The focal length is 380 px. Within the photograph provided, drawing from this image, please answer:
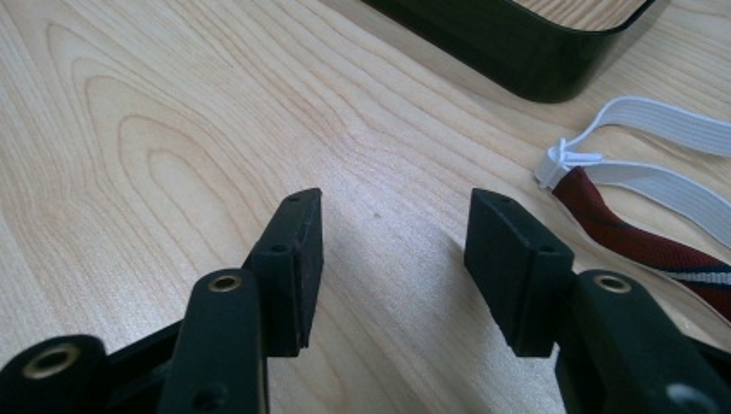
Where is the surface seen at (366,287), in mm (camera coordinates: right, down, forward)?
(0, 23, 105)

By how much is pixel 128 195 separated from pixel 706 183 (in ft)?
0.620

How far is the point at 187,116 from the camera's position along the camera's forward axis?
13.7cm

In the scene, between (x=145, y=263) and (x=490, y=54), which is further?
(x=490, y=54)

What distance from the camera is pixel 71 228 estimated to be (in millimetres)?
114

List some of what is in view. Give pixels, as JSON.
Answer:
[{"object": "red band", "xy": [638, 240]}]

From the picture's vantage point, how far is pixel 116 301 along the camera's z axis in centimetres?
10.3

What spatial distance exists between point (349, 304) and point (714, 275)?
9.6cm

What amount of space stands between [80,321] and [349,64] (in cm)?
12.4

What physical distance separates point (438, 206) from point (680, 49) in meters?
0.133

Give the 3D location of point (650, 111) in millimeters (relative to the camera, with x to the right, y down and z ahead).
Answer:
(98, -33, 127)

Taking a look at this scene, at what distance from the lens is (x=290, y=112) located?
0.453 ft

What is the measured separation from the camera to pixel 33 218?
11.6cm

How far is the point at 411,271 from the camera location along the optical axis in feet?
0.352

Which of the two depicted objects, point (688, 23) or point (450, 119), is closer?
point (450, 119)

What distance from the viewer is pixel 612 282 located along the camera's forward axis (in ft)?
0.212

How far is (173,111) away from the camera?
13.9cm
